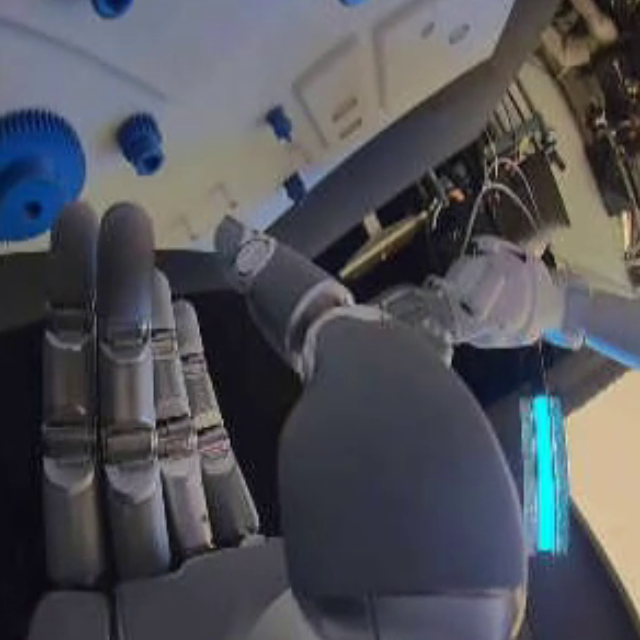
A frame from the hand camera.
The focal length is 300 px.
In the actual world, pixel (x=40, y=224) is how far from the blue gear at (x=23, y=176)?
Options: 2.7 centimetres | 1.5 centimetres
2.7 centimetres

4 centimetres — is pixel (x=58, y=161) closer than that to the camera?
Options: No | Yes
No

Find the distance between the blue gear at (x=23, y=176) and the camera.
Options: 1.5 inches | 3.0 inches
3.0 inches

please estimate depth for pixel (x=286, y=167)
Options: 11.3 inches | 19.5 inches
11.3 inches

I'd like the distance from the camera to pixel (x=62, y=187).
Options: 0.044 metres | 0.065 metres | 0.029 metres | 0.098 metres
0.098 metres

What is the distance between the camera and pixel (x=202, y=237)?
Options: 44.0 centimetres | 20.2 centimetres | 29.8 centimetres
29.8 centimetres

